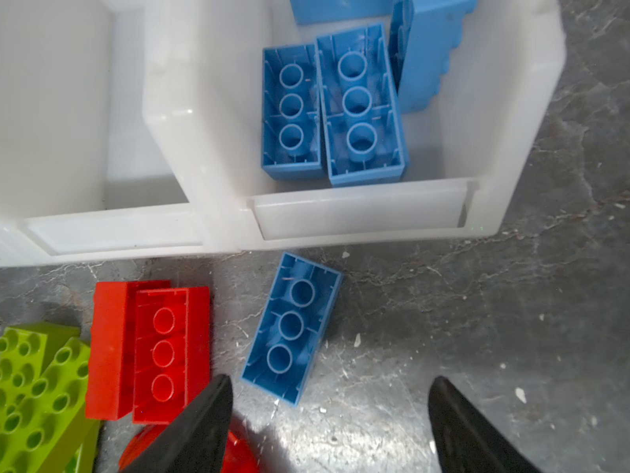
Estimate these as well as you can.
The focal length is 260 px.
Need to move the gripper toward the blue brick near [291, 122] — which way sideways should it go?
left
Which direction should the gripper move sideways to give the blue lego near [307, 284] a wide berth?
right
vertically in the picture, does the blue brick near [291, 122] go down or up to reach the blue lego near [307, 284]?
down
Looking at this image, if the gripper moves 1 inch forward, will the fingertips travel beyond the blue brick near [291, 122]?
no
